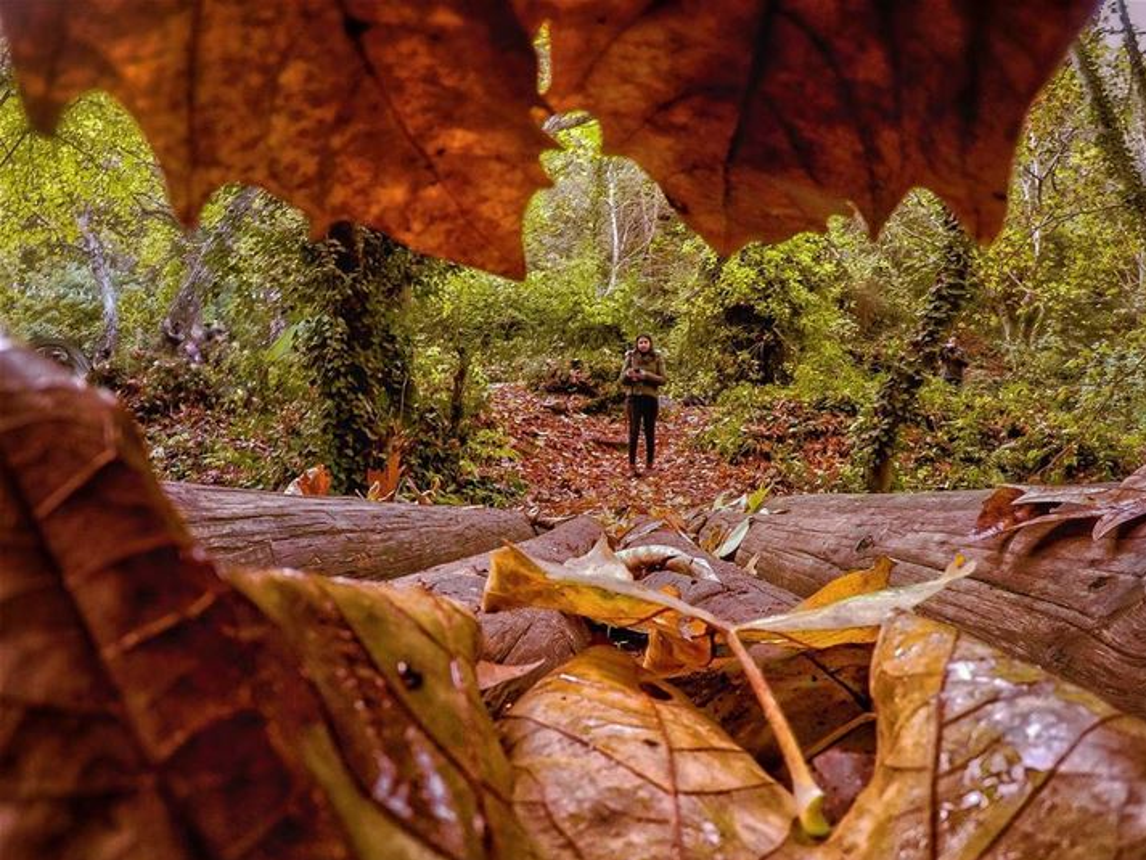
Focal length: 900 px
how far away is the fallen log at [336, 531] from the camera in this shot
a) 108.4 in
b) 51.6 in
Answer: b)
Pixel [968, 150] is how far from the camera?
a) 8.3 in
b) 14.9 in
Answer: b)
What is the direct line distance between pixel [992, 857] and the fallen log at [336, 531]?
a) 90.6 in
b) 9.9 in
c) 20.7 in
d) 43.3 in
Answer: d)
